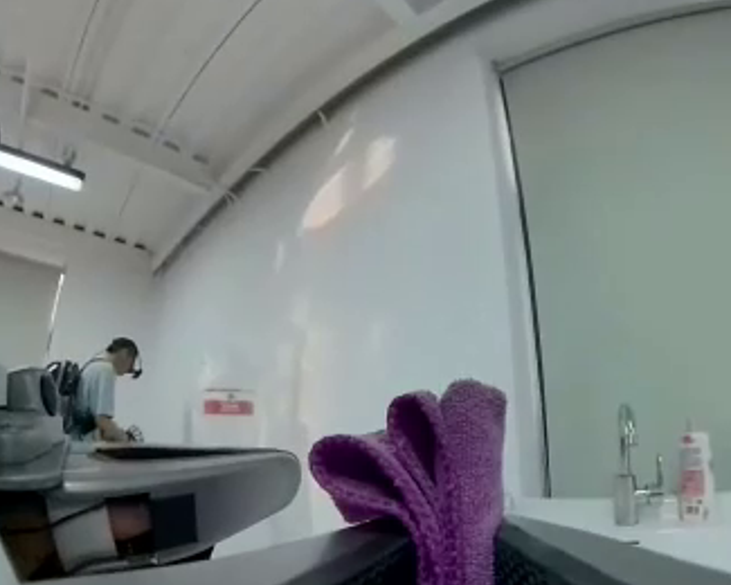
From this vantage point, how far off is the surface at column 617, row 273, in cm? Number only.
Answer:
83.5
Camera distance of the small bottle located at column 698, row 471, in cm? Number only.
Answer:
39.1
Estimate depth: the tap located at column 630, row 462. [cm] Number only.
Answer:
48.7
the surface at column 457, row 122 or the surface at column 280, row 185 nearer to camera
Answer:
surface at column 457, row 122
need distance the small bottle located at column 698, row 471 to the surface at column 617, row 273
[cm] Number only.
Answer:
61.7
